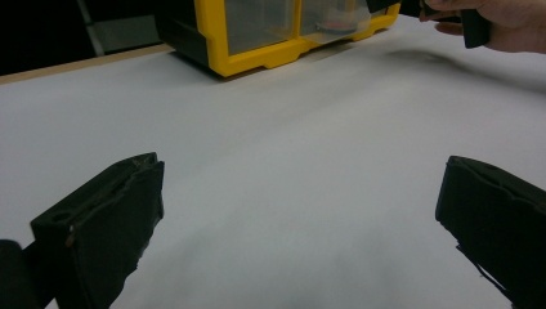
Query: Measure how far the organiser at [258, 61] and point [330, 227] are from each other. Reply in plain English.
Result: The 3D distance between the organiser at [258, 61] and point [330, 227] comes to 23.7 cm.
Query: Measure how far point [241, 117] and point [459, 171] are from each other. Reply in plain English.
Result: The 3D distance between point [241, 117] and point [459, 171] comes to 20.5 cm.
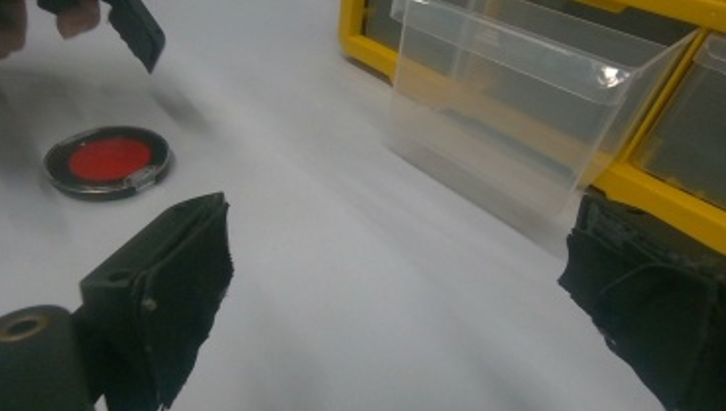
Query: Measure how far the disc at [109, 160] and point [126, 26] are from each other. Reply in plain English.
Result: The 3D distance between the disc at [109, 160] and point [126, 26] comes to 7.6 cm.
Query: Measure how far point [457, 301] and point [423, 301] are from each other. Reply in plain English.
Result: The 3D distance between point [457, 301] and point [423, 301] comes to 1.6 cm.
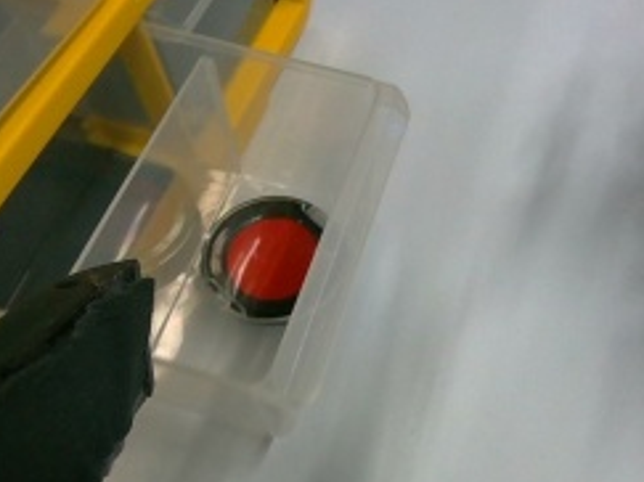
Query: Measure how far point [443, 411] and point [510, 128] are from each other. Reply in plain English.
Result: The 3D distance between point [443, 411] and point [510, 128] comes to 16.8 cm.
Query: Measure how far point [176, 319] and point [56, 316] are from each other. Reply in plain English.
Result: The 3D distance between point [176, 319] and point [56, 316] comes to 20.6 cm.
